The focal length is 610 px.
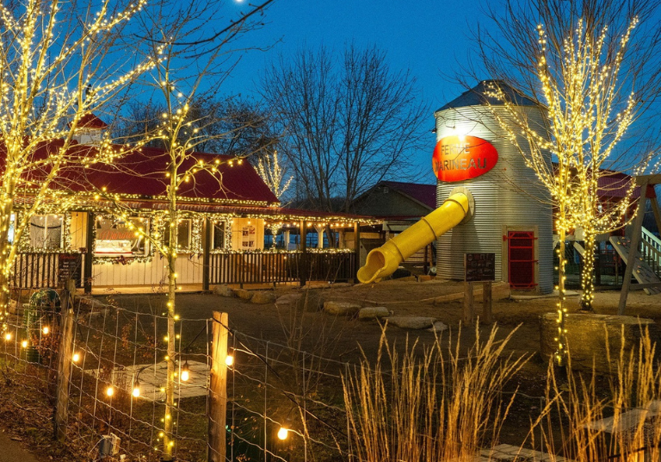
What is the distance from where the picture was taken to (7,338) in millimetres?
7094

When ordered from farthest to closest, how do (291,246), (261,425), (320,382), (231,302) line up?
(291,246) → (231,302) → (320,382) → (261,425)

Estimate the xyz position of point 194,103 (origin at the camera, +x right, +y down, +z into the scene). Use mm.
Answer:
(-1377, -1298, 6227)

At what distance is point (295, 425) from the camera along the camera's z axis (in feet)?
18.6

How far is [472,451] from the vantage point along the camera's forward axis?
357 cm

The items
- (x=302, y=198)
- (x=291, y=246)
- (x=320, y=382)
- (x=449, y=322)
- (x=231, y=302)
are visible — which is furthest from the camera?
(x=291, y=246)

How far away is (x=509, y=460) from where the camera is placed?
4.12 metres

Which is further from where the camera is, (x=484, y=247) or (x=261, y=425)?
(x=484, y=247)

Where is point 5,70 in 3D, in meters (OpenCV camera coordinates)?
(-4.29, -2.12, 8.09)

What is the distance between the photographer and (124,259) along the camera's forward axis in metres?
19.2

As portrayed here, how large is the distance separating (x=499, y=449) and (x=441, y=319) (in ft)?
29.7

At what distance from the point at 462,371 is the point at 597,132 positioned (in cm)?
534

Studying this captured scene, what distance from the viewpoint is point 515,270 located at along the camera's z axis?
1997 cm

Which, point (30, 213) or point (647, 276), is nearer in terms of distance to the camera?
point (30, 213)

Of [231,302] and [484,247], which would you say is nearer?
[231,302]

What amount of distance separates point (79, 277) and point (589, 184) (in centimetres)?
1400

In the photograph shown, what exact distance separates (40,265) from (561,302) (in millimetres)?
14799

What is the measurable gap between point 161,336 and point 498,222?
12893 mm

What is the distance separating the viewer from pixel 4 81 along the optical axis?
26.4ft

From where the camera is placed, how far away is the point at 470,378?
3482mm

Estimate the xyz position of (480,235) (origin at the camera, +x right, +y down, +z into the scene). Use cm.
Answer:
(491, 15, 2003)

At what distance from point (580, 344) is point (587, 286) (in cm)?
544

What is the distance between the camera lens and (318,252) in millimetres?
21797
